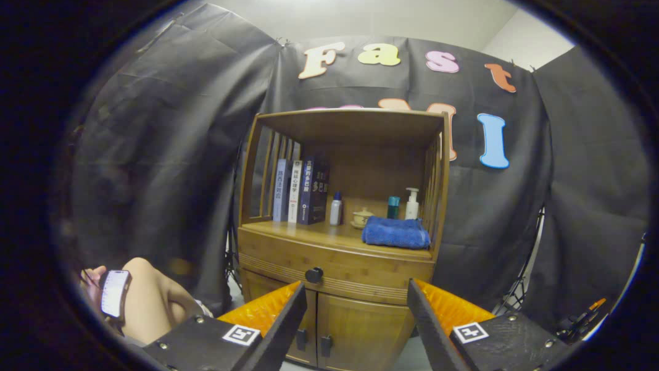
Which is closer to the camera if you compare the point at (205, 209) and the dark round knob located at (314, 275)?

the dark round knob located at (314, 275)

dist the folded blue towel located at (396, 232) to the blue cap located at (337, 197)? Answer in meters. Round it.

0.33m

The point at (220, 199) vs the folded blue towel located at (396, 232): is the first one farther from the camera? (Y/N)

Y

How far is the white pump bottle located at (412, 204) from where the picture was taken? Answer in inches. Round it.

26in

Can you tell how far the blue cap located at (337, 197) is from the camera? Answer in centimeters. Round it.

76cm

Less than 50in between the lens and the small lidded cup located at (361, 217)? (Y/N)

Y

